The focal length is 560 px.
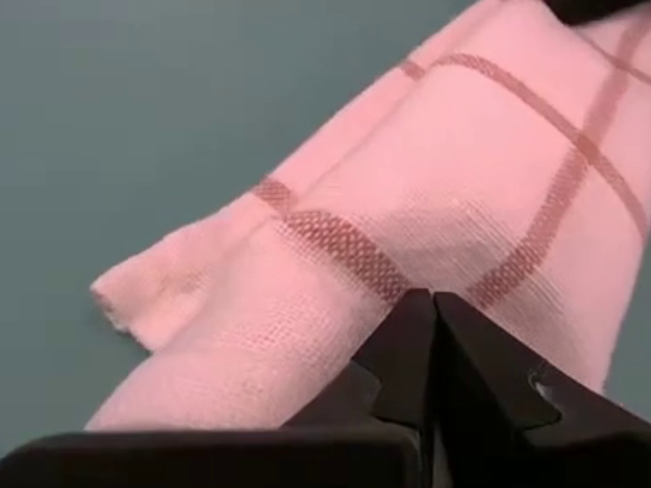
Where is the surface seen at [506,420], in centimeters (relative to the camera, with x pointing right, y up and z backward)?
(2.0, -2.0, -6.0)

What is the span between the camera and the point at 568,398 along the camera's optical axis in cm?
6.3

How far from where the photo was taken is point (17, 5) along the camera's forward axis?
0.145 metres

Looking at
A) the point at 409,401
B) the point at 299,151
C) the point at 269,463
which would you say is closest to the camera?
the point at 269,463

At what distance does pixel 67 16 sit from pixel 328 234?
95mm

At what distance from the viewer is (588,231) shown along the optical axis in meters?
0.117

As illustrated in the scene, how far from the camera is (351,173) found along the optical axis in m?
0.114

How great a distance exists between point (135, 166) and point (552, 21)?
110 mm

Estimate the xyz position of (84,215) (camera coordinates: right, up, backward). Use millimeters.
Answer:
(-51, 6, -123)

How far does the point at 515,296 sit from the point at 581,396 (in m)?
0.045

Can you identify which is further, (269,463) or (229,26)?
(229,26)

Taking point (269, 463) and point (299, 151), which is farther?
point (299, 151)

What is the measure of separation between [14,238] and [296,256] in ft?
0.195

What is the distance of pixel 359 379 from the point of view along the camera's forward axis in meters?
0.070

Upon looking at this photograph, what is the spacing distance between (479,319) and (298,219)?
41 millimetres

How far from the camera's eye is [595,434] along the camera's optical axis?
0.055 meters

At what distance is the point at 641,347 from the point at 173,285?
11.3 centimetres

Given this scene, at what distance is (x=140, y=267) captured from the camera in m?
0.118

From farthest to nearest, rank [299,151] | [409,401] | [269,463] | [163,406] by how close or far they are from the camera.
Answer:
[299,151] → [163,406] → [409,401] → [269,463]

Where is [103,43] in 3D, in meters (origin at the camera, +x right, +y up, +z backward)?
(-0.056, 0.051, -0.143)

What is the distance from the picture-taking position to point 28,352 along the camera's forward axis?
11.1 centimetres

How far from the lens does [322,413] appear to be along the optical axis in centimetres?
6.3
